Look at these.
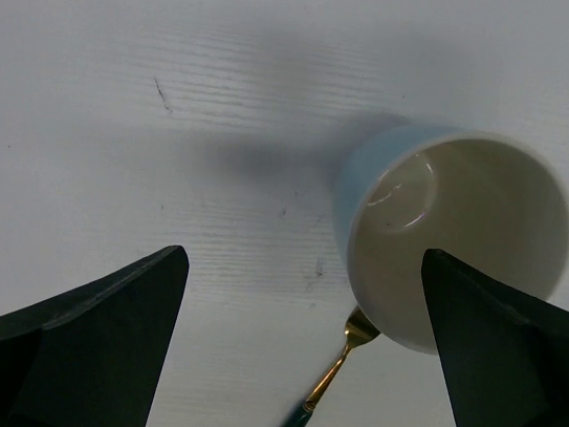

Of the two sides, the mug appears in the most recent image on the right.
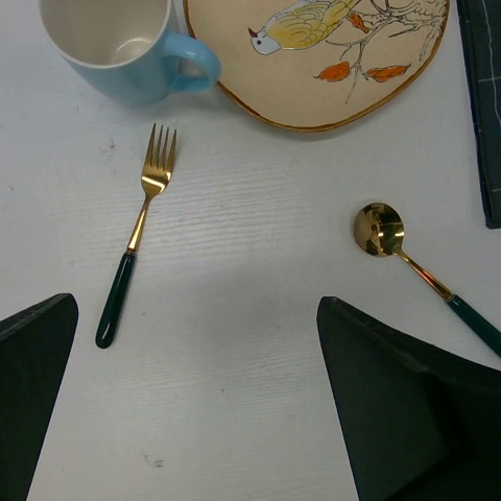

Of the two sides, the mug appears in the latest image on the left.
